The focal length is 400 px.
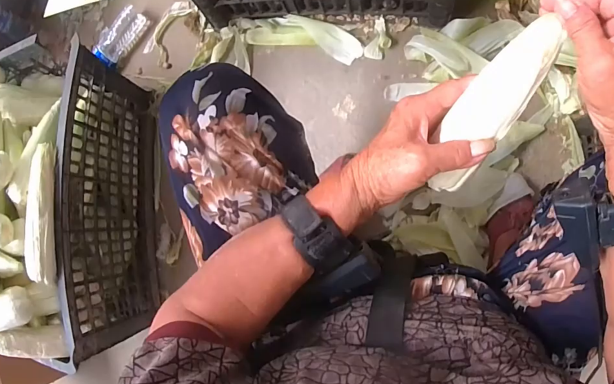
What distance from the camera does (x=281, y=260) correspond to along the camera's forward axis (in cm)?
30.5

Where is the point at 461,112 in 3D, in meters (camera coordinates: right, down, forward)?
(0.119, -0.062, 0.287)

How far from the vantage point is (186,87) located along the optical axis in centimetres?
31.1

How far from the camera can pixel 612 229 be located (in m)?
0.215

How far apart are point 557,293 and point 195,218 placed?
0.333 m

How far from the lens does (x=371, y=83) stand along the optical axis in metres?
0.685

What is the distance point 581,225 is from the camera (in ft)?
0.742

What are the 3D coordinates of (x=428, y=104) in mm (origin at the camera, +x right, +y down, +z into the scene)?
(93, -68, 292)

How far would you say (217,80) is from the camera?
0.314 meters

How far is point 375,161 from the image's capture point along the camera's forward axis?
289 mm

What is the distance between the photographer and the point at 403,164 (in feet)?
0.909

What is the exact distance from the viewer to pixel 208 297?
0.296 m

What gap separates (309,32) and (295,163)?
42.1 centimetres

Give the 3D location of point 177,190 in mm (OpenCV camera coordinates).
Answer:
(-114, 1, 333)
